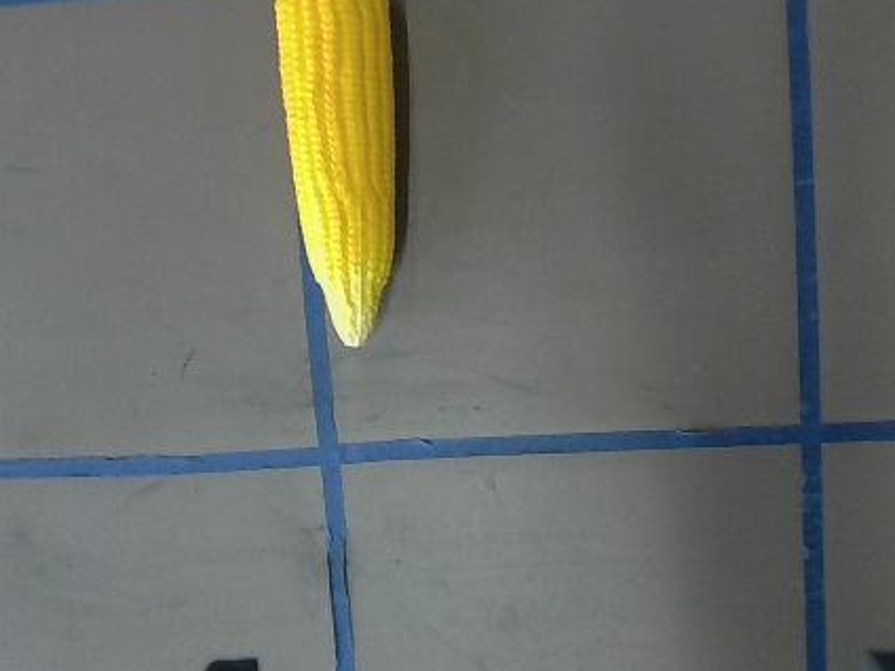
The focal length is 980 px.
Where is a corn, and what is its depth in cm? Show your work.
Location: (332, 7)
Endpoints: (289, 147), (394, 138)
Size in the image = sqrt((394 - 289)**2 + (147 - 138)**2) = 105 px
Real size ~ 4.8 cm
Depth = focal length * real size / size in the image = 980 * 4.8 / 105 = 44.8 cm
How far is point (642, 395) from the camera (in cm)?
48.0
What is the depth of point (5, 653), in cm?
52.6
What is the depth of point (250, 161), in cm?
48.4
